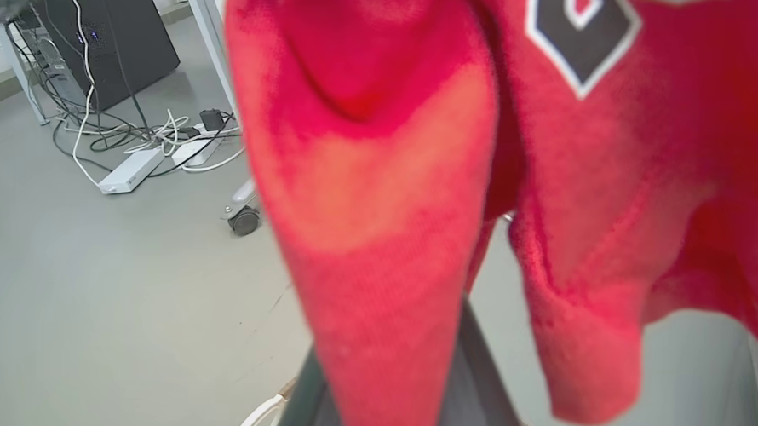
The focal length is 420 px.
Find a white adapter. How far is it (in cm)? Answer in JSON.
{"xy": [123, 178], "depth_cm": 115.8}
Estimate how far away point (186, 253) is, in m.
0.895
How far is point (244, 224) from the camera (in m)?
0.905
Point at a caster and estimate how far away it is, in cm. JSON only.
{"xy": [245, 221], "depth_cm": 90.6}
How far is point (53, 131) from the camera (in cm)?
159.7
